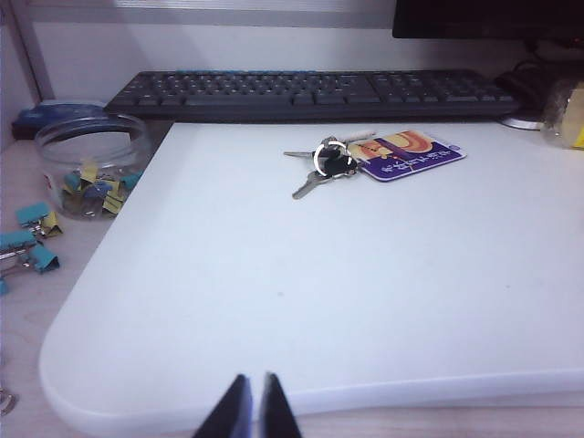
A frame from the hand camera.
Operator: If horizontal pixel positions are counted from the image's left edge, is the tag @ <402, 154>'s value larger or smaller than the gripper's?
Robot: larger
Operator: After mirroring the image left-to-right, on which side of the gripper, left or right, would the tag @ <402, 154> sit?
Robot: left
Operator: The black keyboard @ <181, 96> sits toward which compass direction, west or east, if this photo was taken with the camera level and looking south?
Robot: east
